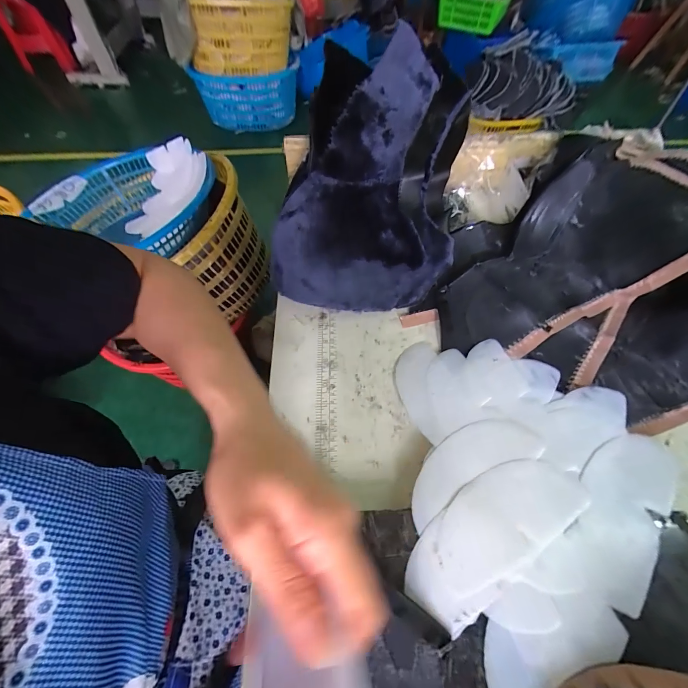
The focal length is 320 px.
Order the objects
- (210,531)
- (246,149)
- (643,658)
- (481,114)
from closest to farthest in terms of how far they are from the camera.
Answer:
(643,658), (210,531), (481,114), (246,149)

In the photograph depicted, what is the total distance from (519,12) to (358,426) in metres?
2.19

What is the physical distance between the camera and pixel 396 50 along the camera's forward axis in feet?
1.38

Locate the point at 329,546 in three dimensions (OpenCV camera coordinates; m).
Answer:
(-0.007, 0.094, 0.149)

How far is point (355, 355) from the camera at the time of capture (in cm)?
38.2

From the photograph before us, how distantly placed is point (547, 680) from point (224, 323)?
14.17 inches

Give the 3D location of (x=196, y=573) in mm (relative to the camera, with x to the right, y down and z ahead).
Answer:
(-146, 227, 318)

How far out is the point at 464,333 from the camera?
0.38 m

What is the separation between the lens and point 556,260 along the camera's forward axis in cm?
42.1

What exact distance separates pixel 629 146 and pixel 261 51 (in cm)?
229.8

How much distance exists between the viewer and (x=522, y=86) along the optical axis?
53.60 inches

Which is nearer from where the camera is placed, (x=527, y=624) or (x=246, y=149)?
(x=527, y=624)

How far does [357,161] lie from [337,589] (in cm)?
42.7

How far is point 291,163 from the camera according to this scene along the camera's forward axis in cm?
50.3

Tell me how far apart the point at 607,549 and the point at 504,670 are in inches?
4.95

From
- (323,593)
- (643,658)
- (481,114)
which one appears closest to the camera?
(323,593)

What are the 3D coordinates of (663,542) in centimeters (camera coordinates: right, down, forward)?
(26.6, 16.5, 26.8)

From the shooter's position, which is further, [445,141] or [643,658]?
[445,141]

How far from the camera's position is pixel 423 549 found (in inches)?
10.43

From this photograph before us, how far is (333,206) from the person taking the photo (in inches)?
15.98

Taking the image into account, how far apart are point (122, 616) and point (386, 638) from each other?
18.4 cm

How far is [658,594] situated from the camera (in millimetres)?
250

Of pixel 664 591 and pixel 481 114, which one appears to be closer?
pixel 664 591
